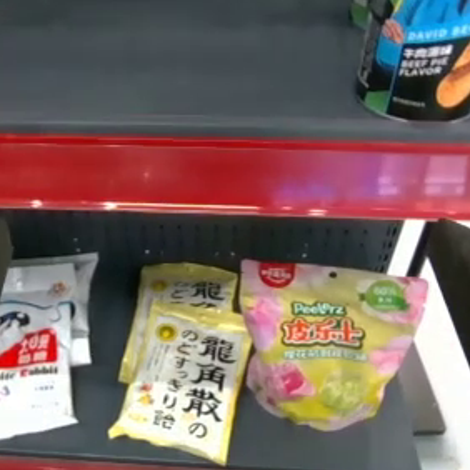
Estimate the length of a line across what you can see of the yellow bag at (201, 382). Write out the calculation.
Real size ≈ 11.8 cm
Endpoints: (140, 367), (237, 391)
Size in the image = √((237 - 140)² + (391 - 367)²) = 100 px
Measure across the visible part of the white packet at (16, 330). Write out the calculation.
Real size ≈ 21.0 cm
Endpoints: (16, 269), (18, 434)
Size in the image = √((18 - 16)² + (434 - 269)²) = 165 px
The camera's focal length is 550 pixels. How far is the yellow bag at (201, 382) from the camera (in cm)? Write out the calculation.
Depth = focal length · real size / size in the image = 550 · 11.8 / 100 = 64.9 cm
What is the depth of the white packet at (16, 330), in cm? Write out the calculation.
Depth = focal length · real size / size in the image = 550 · 21.0 / 165 = 70.0 cm
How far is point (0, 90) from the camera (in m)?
0.326
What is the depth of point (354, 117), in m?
0.290
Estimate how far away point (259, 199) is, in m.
0.290
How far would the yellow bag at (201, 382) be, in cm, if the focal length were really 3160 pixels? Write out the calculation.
Depth = focal length · real size / size in the image = 3160 · 11.8 / 100 = 372.9 cm
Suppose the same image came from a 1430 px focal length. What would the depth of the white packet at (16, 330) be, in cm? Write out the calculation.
Depth = focal length · real size / size in the image = 1430 · 21.0 / 165 = 182.0 cm
